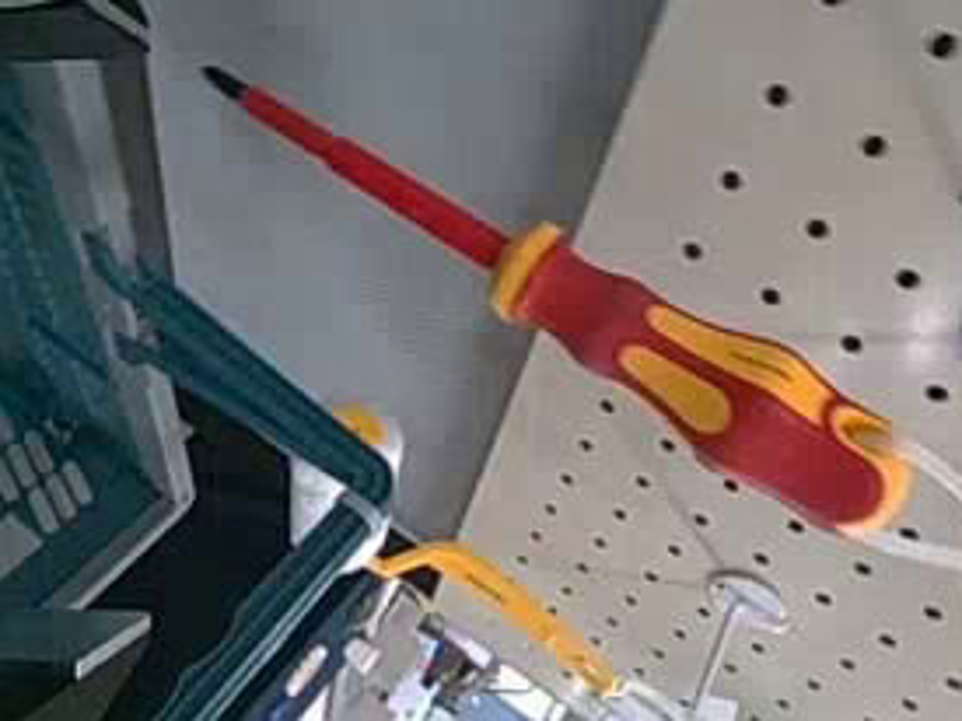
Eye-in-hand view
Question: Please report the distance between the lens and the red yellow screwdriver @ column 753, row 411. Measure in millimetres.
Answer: 156 millimetres

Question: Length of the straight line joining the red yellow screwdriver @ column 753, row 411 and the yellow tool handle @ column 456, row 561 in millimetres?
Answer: 193 millimetres

